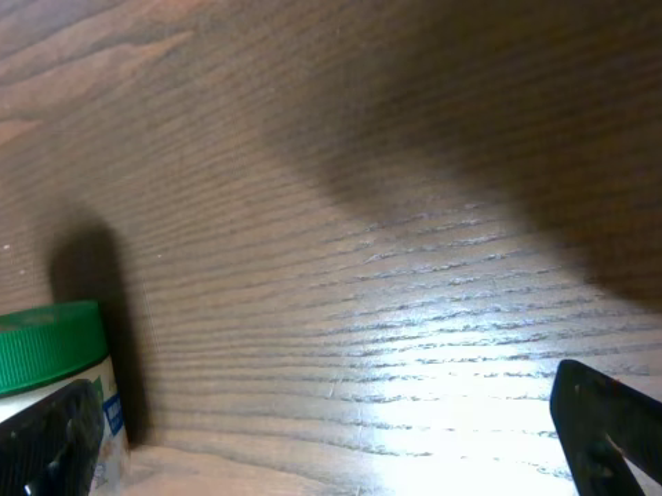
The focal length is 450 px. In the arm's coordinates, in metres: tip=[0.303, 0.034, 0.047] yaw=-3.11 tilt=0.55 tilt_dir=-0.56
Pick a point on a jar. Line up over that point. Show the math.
Jar: at (7, 358)
Going straight down, the gripper lands at: (398, 329)
Offset right in the picture ≈ -0.136 m
Offset up in the picture ≈ -0.019 m
Picture right, in the arm's axes = (cos(yaw), sin(yaw)) = (cos(-3.11), sin(-3.11)) = (-1.000, -0.032)
Picture up, in the arm's axes = (-sin(yaw), cos(yaw)) = (0.032, -1.000)
Move = offset right * picture right + offset up * picture up = -0.136 * (-1.000, -0.032) + (-0.019) * (0.032, -1.000) = (0.135, 0.023) m
Target = tip + move = (0.303, 0.034) + (0.135, 0.023) = (0.438, 0.057) m
Distance to move = sqrt(0.135^2 + 0.023^2) = 0.137 m
Lined up before moving (within 0.02 m)? 0.137 >= 0.02, so no
